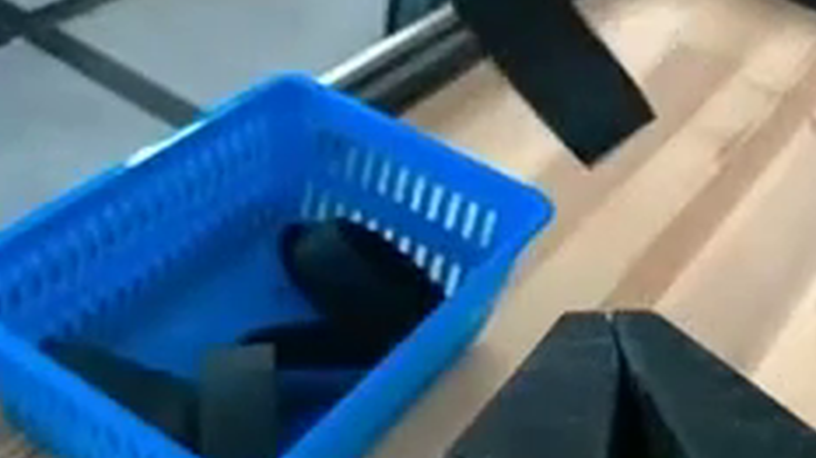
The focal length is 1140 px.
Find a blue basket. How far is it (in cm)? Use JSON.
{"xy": [138, 267], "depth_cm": 35.7}
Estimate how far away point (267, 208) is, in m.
0.409
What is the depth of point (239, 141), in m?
0.383
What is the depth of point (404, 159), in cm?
38.6
